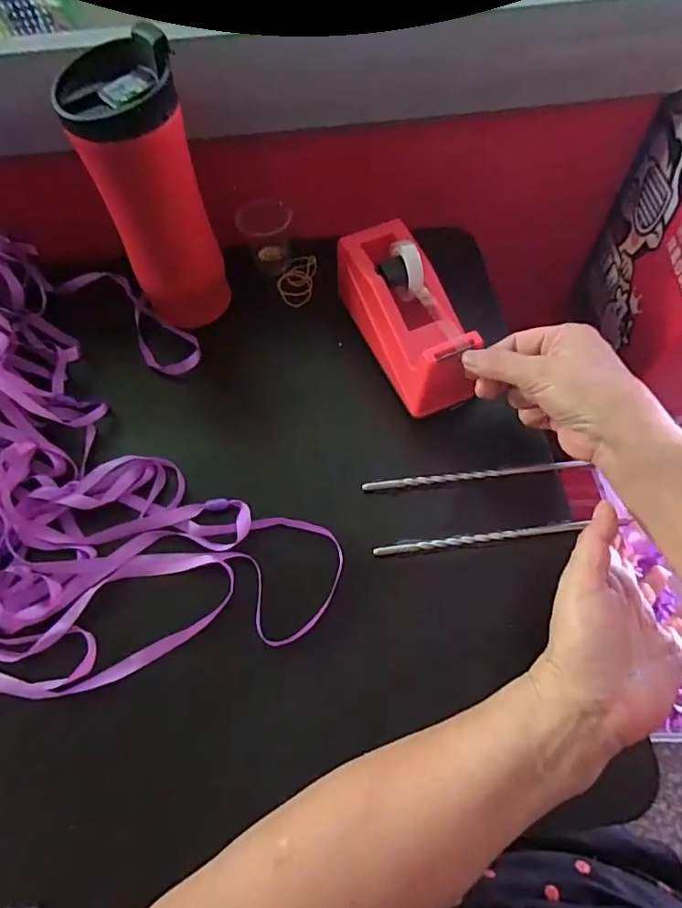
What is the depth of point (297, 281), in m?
0.490
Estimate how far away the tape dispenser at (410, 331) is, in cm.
40.6
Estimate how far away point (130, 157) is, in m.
0.361
